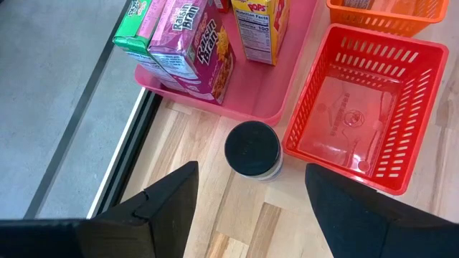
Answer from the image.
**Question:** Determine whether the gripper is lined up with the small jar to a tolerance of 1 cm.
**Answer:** No

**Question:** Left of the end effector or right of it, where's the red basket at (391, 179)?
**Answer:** right

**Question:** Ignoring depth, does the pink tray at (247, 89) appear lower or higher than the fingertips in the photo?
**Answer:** Higher

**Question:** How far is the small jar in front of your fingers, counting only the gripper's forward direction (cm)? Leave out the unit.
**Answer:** 6.9

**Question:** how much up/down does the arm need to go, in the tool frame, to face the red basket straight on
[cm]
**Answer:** down 6.1

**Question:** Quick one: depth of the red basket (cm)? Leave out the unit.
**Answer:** 21.6

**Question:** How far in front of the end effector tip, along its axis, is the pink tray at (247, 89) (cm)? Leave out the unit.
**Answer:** 22.0

